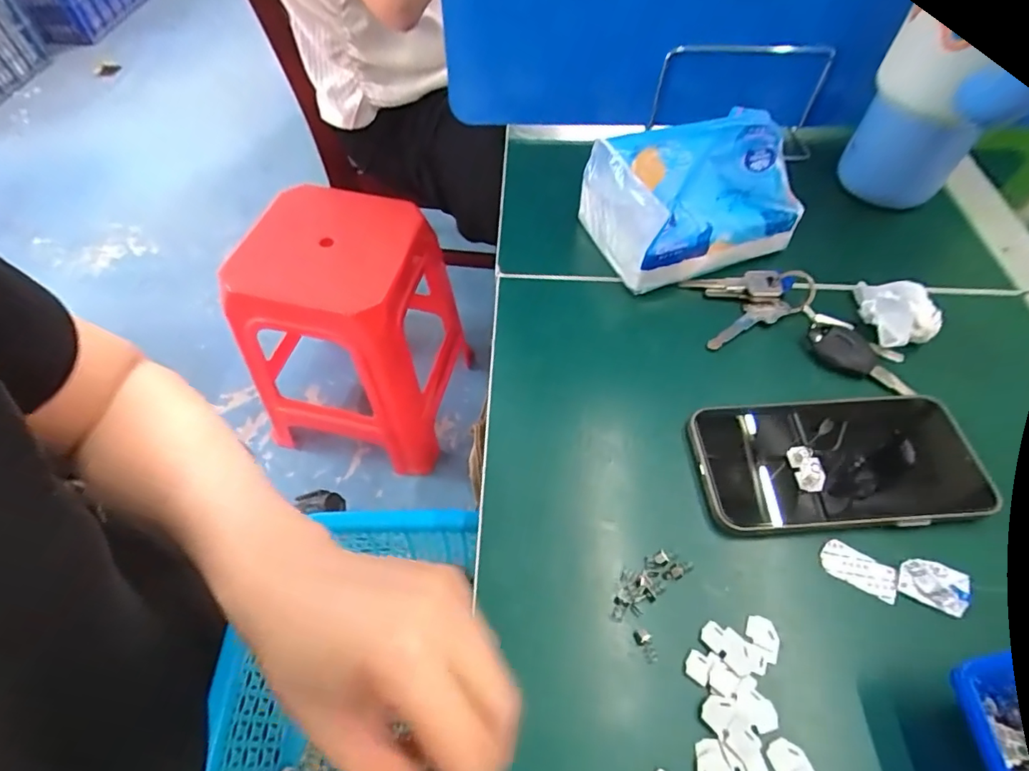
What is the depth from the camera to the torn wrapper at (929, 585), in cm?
27.1
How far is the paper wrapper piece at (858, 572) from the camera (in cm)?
28.0
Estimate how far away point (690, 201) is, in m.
0.34
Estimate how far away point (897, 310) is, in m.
0.34
